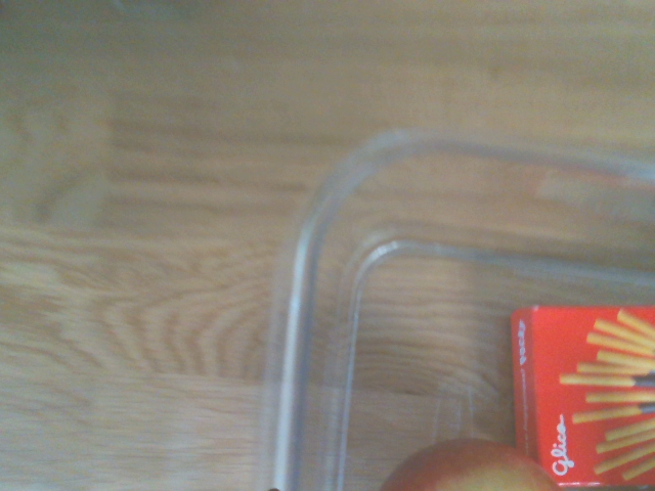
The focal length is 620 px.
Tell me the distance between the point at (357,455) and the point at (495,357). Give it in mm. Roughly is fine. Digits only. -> 60
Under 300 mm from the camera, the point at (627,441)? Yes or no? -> yes
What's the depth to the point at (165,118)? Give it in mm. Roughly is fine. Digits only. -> 230
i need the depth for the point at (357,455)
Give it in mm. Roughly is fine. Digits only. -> 219
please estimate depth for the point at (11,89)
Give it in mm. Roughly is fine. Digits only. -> 230
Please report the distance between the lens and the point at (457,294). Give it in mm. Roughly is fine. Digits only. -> 228
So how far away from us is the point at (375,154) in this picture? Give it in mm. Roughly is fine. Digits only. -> 230
